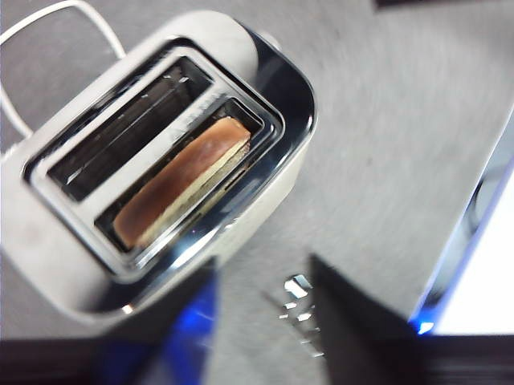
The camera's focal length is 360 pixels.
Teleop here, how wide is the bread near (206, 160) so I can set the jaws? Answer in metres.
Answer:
0.033 metres
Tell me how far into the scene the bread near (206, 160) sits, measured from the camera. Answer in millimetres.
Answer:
264 millimetres
